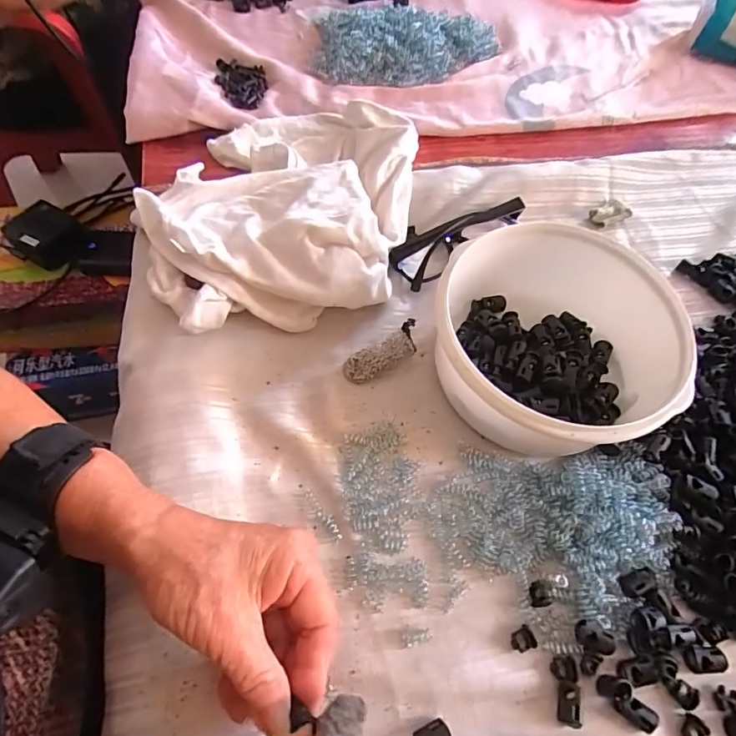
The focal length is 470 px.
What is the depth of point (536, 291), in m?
0.280
